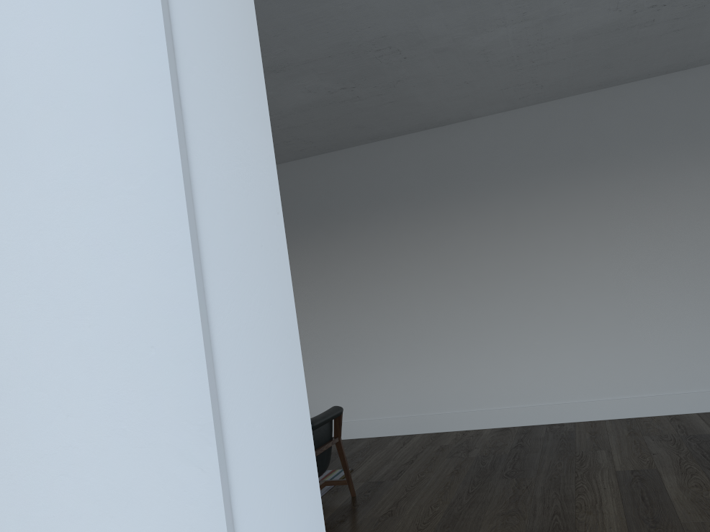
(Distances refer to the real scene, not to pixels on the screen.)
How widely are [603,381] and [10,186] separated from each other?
5.86 metres

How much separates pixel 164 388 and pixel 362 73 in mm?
4008

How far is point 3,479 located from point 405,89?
4.63m

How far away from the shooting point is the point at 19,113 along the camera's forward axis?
1620mm

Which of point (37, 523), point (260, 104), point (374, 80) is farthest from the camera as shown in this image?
point (374, 80)

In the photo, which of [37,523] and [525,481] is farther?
[525,481]

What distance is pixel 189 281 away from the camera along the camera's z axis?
145 cm

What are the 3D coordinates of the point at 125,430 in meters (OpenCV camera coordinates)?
(-0.54, 0.38, 1.49)

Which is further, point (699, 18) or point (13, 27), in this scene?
point (699, 18)

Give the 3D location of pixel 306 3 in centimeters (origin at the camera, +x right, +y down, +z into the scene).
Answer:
(-29, -155, 379)

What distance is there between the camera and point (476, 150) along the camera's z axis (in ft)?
22.1

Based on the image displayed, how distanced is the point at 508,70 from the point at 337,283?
117 inches

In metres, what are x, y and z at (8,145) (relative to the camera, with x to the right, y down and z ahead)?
(-0.89, -0.31, 1.63)

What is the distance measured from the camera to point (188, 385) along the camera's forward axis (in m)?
1.44

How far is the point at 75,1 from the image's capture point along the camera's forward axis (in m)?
1.57

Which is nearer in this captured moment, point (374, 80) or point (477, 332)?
point (374, 80)

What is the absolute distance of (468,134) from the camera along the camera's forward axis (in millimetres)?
6760

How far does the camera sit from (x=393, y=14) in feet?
13.4

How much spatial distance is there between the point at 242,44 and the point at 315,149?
19.0ft

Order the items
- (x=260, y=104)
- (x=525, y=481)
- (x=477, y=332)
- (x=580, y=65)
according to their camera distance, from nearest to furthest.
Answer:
(x=260, y=104) < (x=525, y=481) < (x=580, y=65) < (x=477, y=332)

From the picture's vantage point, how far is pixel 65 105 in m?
1.57

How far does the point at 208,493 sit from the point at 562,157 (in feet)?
19.0

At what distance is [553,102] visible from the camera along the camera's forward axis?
6.48 m
